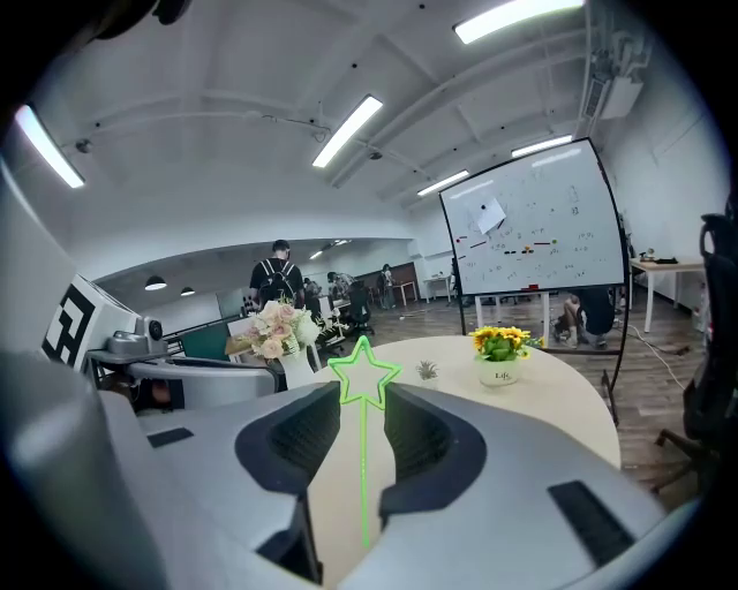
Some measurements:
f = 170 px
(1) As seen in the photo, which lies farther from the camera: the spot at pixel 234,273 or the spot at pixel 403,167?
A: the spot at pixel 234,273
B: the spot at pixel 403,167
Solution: A
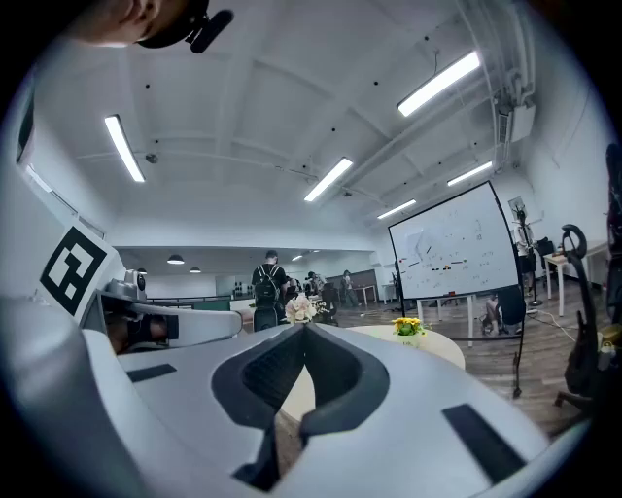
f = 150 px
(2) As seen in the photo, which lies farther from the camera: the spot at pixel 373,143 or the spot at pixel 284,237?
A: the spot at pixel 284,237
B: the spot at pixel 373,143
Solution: A
